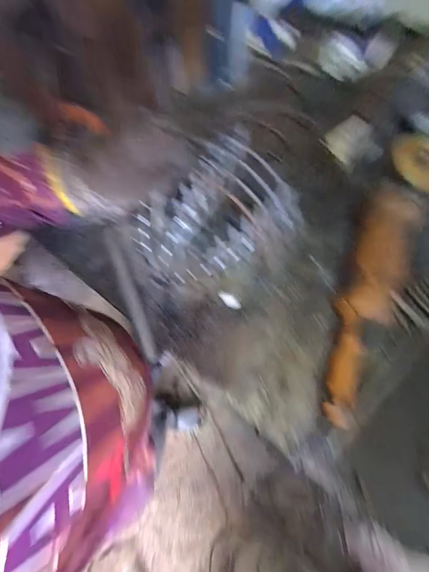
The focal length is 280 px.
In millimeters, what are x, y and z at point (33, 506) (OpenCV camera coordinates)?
(-109, 133, 169)

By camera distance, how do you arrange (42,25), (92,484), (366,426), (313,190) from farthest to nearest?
(42,25) > (313,190) > (366,426) > (92,484)

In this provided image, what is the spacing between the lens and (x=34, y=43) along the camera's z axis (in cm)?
105.0

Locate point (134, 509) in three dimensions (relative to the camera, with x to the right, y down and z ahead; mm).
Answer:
(-112, 315, 393)

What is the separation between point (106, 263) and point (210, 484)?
41.96 inches

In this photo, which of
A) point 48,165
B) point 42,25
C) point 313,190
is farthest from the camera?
point 42,25

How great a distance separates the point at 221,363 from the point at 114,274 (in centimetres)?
20.0

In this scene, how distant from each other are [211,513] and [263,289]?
3.559 feet

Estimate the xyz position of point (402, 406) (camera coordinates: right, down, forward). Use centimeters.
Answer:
(23.8, 15.3, 34.8)

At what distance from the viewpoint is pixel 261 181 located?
342 mm

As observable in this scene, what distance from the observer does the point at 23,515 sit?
162mm

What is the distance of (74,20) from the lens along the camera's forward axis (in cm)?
88.6

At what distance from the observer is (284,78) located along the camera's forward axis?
0.516 metres

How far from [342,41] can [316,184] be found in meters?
0.268

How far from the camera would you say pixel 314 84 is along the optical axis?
1.780 feet

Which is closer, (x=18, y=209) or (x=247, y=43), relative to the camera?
(x=18, y=209)

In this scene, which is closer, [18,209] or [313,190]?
[18,209]

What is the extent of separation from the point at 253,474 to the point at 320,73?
1272 mm

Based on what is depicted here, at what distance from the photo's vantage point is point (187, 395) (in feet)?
3.852

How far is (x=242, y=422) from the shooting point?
1.136 meters

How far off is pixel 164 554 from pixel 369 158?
138.6 centimetres

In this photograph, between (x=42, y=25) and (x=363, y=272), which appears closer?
(x=363, y=272)

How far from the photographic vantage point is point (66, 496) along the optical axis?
198 millimetres
